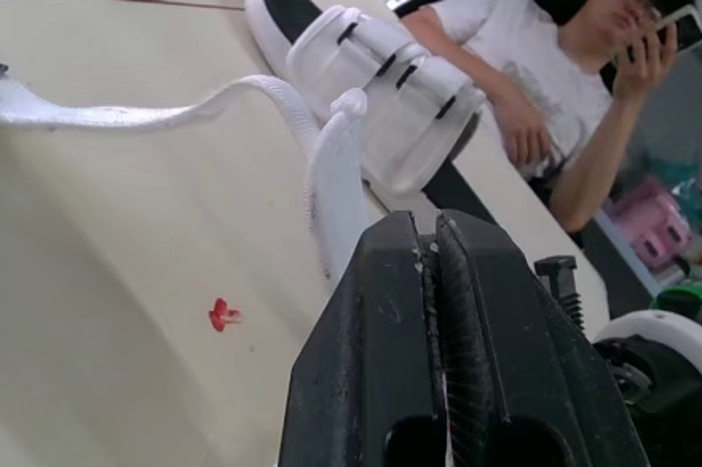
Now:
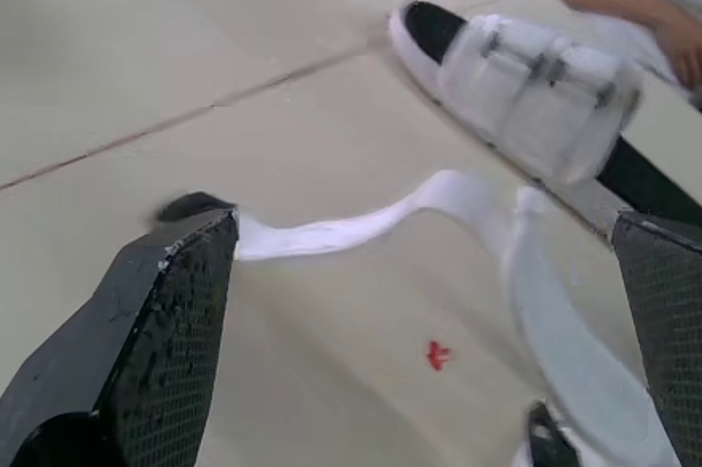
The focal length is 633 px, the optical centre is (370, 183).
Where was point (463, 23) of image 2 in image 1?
[323, 13]
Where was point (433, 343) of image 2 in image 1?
[220, 301]
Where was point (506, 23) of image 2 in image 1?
[365, 17]
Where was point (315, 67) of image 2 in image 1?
[155, 2]
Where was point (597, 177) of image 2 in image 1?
[424, 190]
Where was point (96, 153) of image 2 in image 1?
out of view
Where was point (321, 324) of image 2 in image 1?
[88, 246]
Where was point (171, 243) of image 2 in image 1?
on the gripper
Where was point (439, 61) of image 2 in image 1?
[292, 40]
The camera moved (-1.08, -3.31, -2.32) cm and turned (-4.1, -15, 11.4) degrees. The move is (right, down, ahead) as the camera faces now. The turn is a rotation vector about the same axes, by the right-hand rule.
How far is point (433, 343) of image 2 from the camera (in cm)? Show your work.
In image 1: (220, 301)
Lens distortion: small
With the camera's turn undone = (220, 301) rotated by (4.1, 15, -11.4) degrees = (409, 263)
Disparity in y = 263 − 343 = -80 px
Pixels from centre = 263 − 183 = 80 px
Depth = (focal length × move down − pixels from centre × move ahead) ÷ disparity = (633 × (-3.31) − 80 × (-2.32)) ÷ (-80) = (-2095.23 − (-185.6)) ÷ (-80) = -1909.63 ÷ (-80) = 23.9 cm
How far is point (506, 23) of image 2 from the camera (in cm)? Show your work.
In image 1: (365, 17)
Lens distortion: small
With the camera's turn undone = (365, 17) rotated by (4.1, 15, -11.4) degrees = (495, -50)
Disparity in y = -50 − 23 = -73 px
Pixels from centre = -50 − 183 = -233 px
Depth = (focal length × move down − pixels from centre × move ahead) ÷ disparity = (633 × (-3.31) − (-233) × (-2.32)) ÷ (-73) = (-2095.23 − 540.56) ÷ (-73) = -2635.79 ÷ (-73) = 36.1 cm
